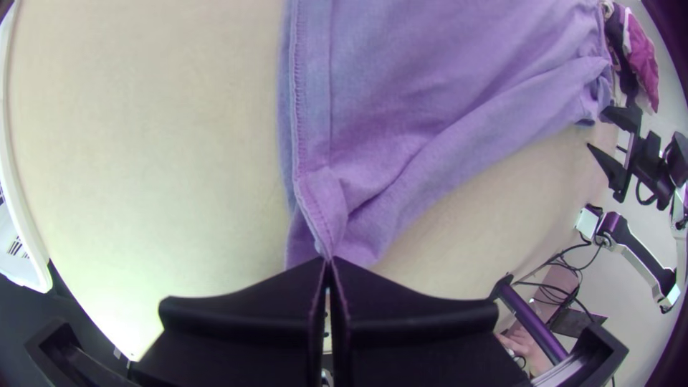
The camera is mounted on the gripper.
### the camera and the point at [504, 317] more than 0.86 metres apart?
No

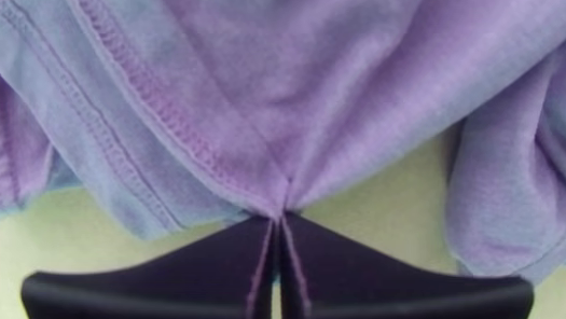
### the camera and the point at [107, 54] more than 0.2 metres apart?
No

